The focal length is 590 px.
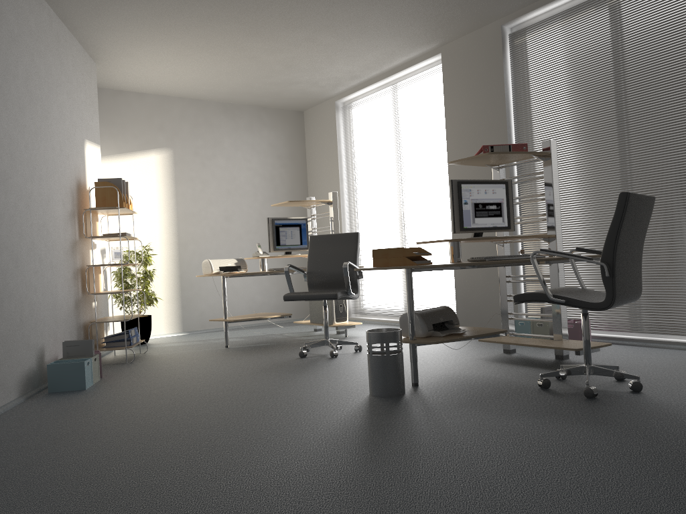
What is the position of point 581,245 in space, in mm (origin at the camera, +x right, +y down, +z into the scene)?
(2036, -95, 5079)

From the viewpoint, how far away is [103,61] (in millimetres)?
6115

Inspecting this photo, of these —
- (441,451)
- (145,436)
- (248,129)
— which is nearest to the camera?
(441,451)

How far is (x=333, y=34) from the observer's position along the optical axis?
5.75 m

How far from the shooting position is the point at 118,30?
537cm

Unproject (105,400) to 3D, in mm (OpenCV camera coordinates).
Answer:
(-1477, 894, 3695)

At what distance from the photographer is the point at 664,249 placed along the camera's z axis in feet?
14.8

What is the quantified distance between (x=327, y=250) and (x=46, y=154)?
7.89 ft

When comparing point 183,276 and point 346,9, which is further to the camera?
point 183,276

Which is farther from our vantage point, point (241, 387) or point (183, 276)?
point (183, 276)

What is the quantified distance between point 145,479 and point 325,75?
18.5 feet

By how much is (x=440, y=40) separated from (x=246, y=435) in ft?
15.5

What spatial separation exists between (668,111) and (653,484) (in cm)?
343

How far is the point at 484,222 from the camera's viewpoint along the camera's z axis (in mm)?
4199

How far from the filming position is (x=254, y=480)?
215 cm

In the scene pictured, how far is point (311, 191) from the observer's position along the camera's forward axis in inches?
333

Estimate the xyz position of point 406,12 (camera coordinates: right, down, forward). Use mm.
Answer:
(574, -2198, 5333)

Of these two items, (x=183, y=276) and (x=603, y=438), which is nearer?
(x=603, y=438)

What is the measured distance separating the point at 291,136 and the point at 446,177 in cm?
290

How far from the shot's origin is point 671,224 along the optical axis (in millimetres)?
4452

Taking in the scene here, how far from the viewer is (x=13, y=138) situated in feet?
12.9

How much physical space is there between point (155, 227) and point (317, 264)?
2.83 metres

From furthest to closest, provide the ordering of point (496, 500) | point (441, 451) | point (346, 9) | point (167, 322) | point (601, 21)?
point (167, 322) > point (346, 9) > point (601, 21) > point (441, 451) > point (496, 500)
